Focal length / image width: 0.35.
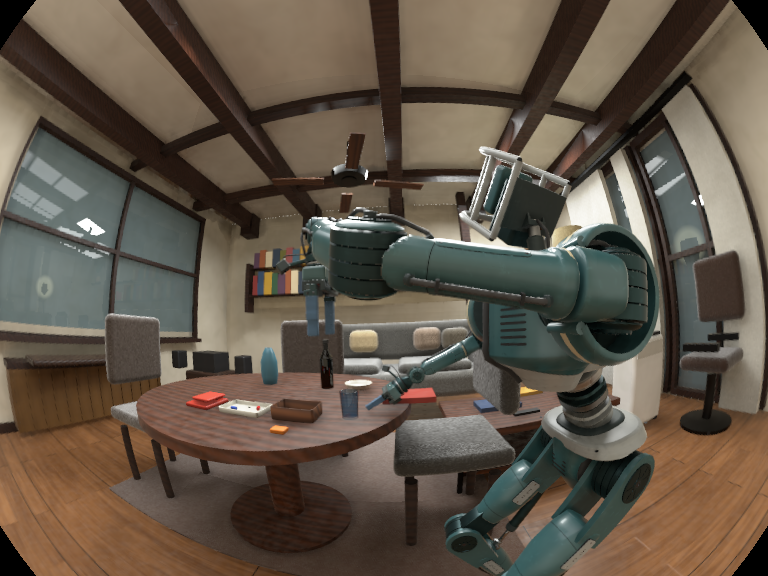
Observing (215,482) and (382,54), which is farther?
(382,54)

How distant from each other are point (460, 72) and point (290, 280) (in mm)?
3595

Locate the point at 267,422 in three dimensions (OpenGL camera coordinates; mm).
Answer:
(-391, -451, -780)

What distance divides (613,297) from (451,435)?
1127mm

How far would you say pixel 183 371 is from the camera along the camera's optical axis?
3.316 m

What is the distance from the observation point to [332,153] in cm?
310.7

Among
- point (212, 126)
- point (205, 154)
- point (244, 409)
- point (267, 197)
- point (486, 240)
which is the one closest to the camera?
point (244, 409)

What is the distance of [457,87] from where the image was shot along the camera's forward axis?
2027 millimetres

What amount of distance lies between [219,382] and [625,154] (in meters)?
4.474

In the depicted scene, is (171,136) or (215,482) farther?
(171,136)

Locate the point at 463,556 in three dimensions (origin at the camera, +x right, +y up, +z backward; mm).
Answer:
(226, -764, -480)

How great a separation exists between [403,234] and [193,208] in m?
4.855

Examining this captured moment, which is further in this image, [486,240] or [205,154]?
[486,240]

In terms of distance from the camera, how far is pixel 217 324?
439.8cm

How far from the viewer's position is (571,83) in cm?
166.5

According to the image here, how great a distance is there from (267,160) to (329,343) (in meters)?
2.202

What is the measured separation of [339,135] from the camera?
276.2 centimetres

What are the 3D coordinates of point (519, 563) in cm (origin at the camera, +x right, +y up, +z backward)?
(26.2, -53.3, -28.2)

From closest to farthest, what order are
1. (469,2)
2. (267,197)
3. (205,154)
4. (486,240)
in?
(469,2)
(205,154)
(267,197)
(486,240)

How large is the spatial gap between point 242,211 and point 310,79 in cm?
306.7

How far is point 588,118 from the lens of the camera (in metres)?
1.920

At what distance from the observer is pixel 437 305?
450.3 centimetres

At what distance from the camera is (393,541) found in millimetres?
881
